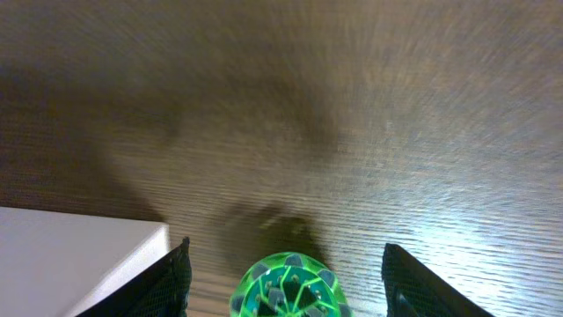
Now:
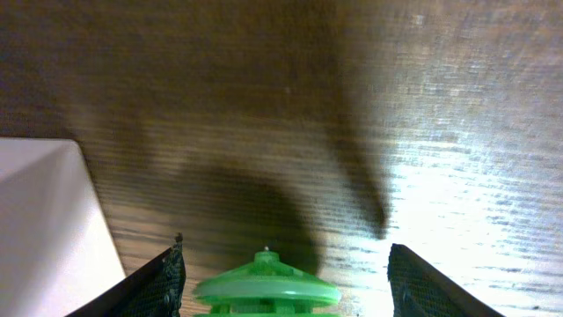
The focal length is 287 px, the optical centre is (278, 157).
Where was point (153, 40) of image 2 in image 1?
[227, 167]
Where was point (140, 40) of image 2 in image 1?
[219, 166]
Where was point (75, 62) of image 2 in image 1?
[177, 176]
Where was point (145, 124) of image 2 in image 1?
[213, 214]
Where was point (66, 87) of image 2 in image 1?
[168, 190]
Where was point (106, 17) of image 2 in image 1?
[201, 154]
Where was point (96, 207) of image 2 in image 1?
hidden
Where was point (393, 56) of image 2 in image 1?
[367, 183]
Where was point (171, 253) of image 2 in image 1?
on the gripper
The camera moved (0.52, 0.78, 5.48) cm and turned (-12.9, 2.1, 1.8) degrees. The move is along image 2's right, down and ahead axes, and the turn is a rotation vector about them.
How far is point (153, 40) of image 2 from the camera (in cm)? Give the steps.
Same point in image 1: (227, 167)
Lens distortion: small
With the camera's turn undone = (227, 167) rotated by (12.9, -2.1, -1.8) degrees = (214, 103)
Parallax in y = 103 - 40 = 63 px
Pixels from centre = 103 - 157 = -54 px
Depth = (focal length * move down - pixels from centre * move ahead) / parallax = (287 * 0.78 - (-54) * 5.48) / 63 = (223.86 - (-295.92)) / 63 = 519.78 / 63 = 8.3 cm
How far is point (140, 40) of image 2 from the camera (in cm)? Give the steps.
Same point in image 1: (219, 166)
Lens distortion: small
With the camera's turn undone = (219, 166) rotated by (12.9, -2.1, -1.8) degrees = (206, 103)
Parallax in x = 206 - 140 = 66 px
Pixels from centre = 206 - 278 = -72 px
Depth = (focal length * move right - pixels from centre * move ahead) / parallax = (287 * 0.52 - (-72) * 5.48) / 66 = (149.24 - (-394.56)) / 66 = 543.8 / 66 = 8.2 cm
